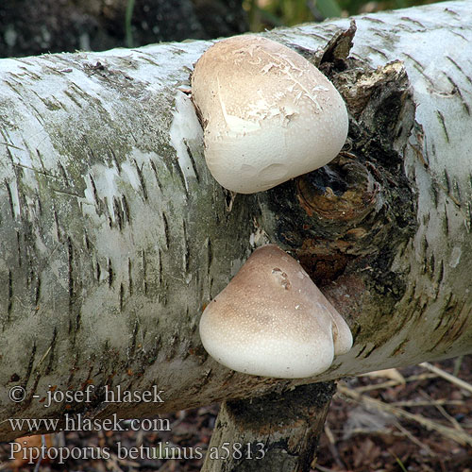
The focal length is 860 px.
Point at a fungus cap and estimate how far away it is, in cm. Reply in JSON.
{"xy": [265, 112], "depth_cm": 47.4}
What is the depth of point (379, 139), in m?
0.542
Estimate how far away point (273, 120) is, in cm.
47.3
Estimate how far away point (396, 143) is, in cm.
54.9
